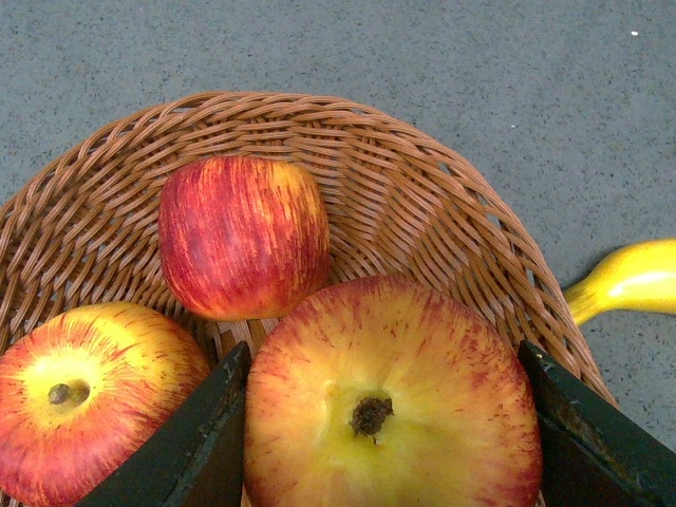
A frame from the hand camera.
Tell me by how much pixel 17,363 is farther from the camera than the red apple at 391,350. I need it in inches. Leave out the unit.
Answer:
2.4
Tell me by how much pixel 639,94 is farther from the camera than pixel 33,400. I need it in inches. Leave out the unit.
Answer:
6.1
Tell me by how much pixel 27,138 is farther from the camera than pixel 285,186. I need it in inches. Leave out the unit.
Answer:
4.3
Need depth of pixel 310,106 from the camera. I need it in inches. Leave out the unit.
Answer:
7.7
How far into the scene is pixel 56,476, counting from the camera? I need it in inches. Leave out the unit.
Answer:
5.1
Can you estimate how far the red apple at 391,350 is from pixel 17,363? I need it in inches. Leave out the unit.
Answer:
5.3
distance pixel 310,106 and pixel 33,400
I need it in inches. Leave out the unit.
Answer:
6.2
